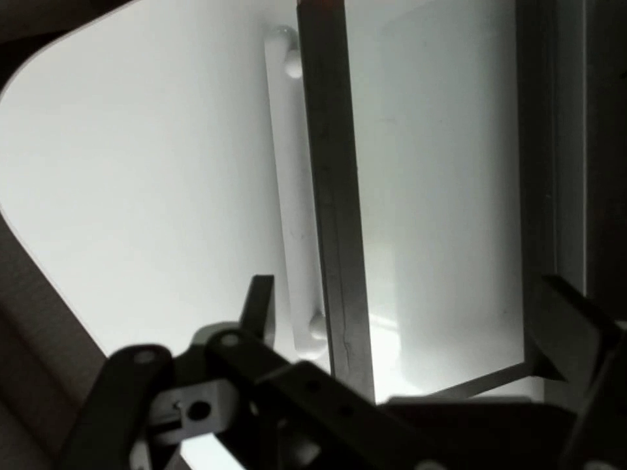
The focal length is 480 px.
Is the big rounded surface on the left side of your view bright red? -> No, the big rounded surface on the left is white.
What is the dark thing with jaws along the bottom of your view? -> my gripper
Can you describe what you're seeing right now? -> I see my dark gripper in front of a large white surface with rounded corners, next to a pale panel with a dark frame and a long pale bar.
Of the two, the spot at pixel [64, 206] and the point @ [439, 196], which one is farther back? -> the point @ [439, 196]
